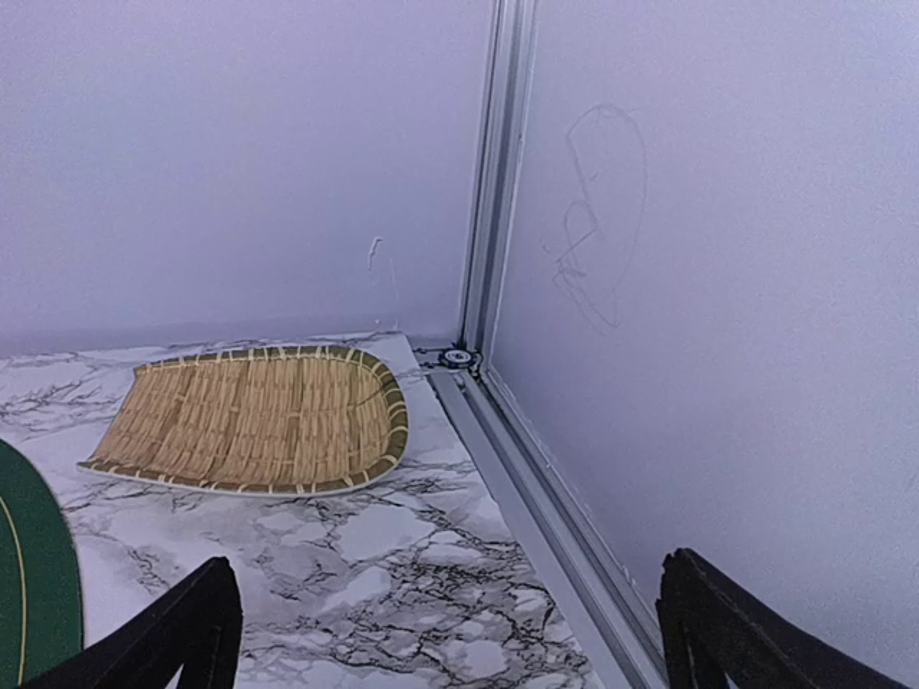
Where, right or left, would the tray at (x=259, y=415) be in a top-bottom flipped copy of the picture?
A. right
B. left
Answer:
B. left
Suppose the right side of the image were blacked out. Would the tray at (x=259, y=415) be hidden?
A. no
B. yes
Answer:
A. no
